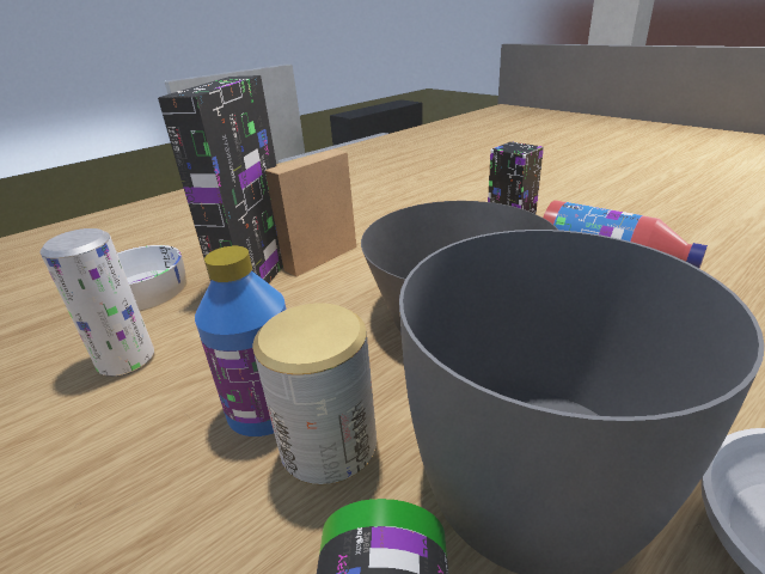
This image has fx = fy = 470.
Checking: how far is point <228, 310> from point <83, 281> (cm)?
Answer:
~16 centimeters
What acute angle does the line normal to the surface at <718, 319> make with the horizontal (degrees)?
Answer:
~1 deg
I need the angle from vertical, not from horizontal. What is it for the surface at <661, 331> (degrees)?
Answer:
~3 deg
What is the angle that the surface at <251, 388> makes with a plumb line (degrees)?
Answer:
~0 deg
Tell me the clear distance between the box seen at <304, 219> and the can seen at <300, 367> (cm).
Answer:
~24 centimeters
